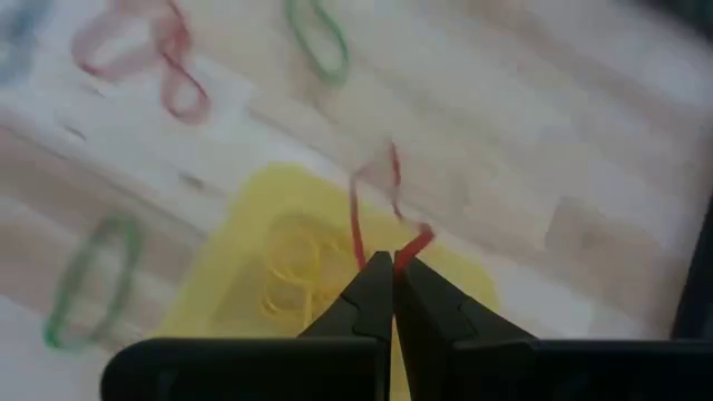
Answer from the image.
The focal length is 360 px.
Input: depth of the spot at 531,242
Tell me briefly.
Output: Estimated at 24.5 centimetres.
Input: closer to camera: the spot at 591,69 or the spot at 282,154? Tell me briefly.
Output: Should be the spot at 282,154.
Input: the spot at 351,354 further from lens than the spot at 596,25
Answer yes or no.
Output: no
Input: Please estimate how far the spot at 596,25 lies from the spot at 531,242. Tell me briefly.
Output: Just about 18.6 centimetres.
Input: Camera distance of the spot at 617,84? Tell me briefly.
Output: About 27.7 centimetres from the camera.
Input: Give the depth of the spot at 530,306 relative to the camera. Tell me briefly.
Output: About 23.7 centimetres from the camera.
